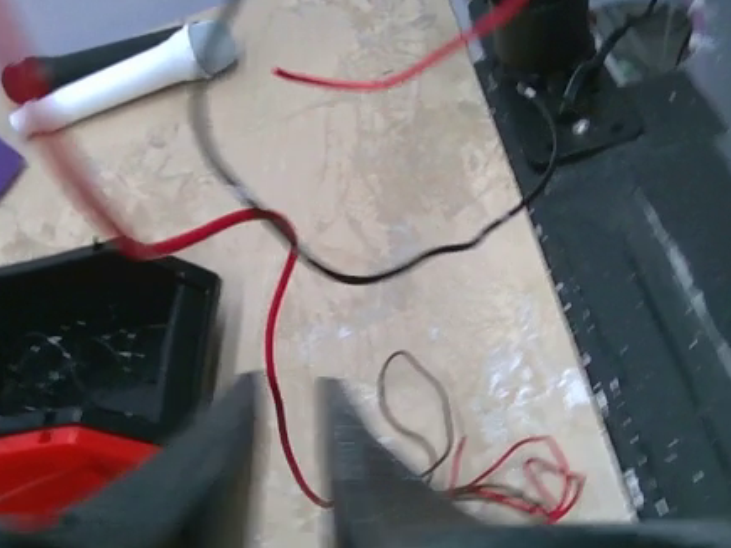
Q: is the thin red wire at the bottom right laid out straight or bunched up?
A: it's bunched up in loose loops.
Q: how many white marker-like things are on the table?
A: there's just one.
Q: How far off is the black bin at pixel (46, 342) from whoever took this picture? No need to be exact. Tell me briefly.
A: Looks like 0.43 m.
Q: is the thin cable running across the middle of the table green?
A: no, it's black.
